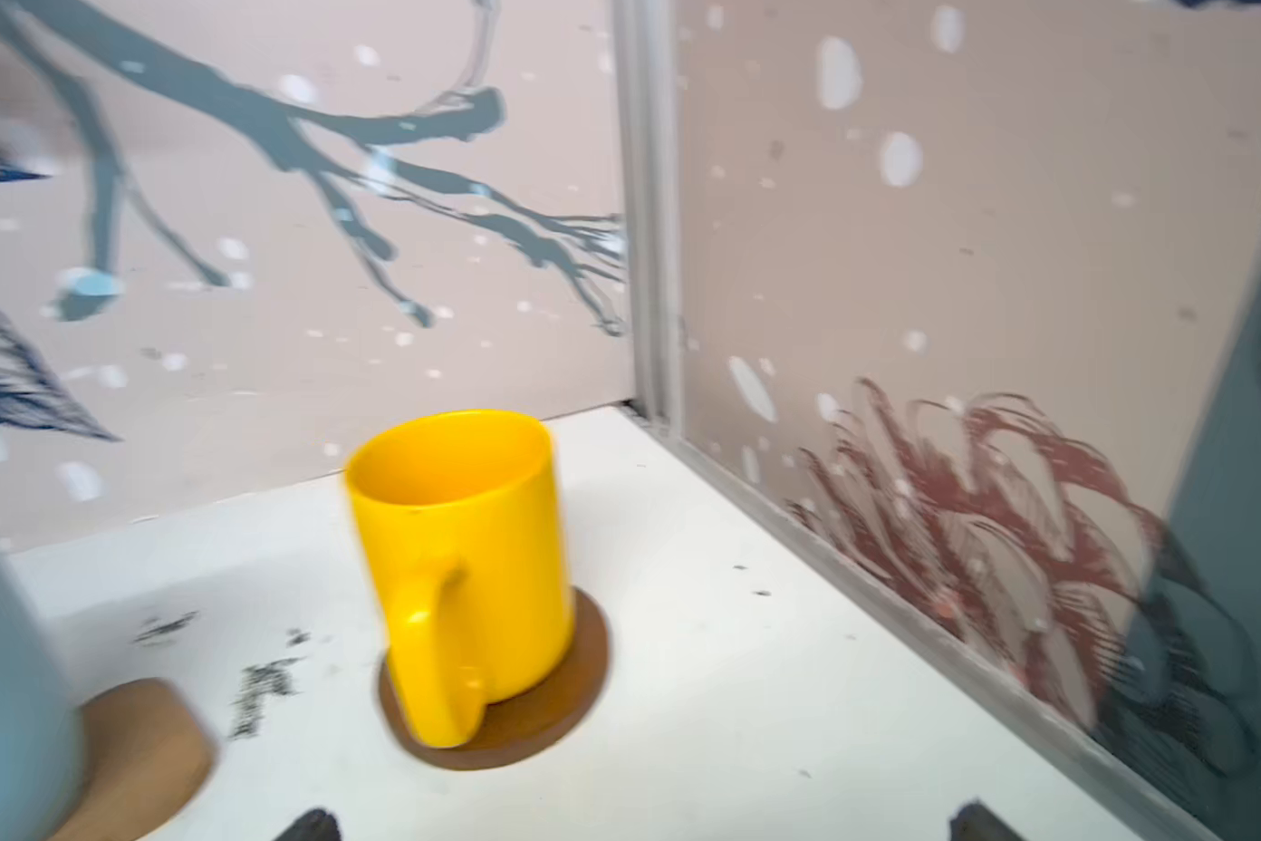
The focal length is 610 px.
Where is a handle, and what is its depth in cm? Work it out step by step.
Pixel: (439, 679)
Opposite edges: (417, 569), (451, 746)
Apparent size = sqrt((451 - 417)^2 + (746 - 569)^2) = 180 px
Real size: about 5.8 cm
Depth = focal length * real size / apparent size = 610 * 5.8 / 180 = 19.7 cm
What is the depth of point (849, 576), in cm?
41.8
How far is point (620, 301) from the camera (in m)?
0.580
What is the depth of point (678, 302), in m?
0.554
